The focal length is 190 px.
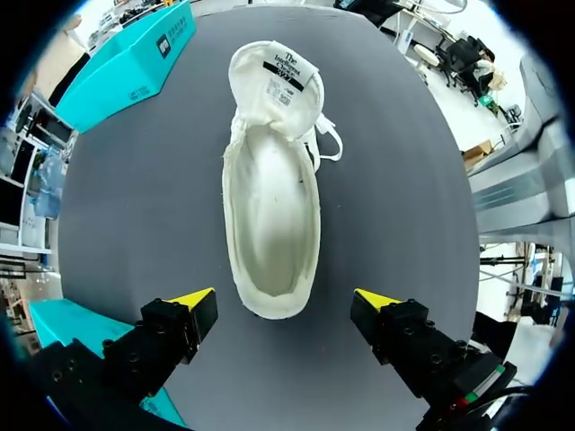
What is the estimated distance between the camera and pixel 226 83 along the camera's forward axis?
265mm

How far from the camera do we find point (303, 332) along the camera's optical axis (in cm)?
21.2

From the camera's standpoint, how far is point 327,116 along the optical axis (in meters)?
0.262

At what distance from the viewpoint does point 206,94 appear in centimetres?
25.9

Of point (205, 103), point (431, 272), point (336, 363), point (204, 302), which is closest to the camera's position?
point (204, 302)

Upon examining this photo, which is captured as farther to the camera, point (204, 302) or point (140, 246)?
point (140, 246)

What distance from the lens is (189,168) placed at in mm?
236

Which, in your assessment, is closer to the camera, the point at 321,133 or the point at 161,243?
the point at 161,243

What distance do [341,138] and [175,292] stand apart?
0.320 metres

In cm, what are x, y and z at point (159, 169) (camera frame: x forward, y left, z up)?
(23.3, 19.0, 7.7)

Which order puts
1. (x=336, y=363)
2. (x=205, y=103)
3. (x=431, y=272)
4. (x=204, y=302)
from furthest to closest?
1. (x=205, y=103)
2. (x=431, y=272)
3. (x=336, y=363)
4. (x=204, y=302)

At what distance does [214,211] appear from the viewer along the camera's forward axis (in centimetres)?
22.9

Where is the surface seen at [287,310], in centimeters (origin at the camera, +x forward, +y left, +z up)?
(11.0, -0.1, -5.6)

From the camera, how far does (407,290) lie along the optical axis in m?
0.228

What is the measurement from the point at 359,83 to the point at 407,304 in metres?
0.386

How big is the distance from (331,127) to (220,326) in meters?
0.318

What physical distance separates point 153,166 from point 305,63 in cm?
26.4

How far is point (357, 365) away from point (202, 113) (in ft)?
1.514

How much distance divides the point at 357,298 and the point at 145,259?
0.267 m

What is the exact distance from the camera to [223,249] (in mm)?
222

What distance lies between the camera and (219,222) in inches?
8.95

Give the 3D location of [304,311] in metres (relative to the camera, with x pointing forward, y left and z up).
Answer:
(0.217, -0.023, -0.113)

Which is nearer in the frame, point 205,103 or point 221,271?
point 221,271
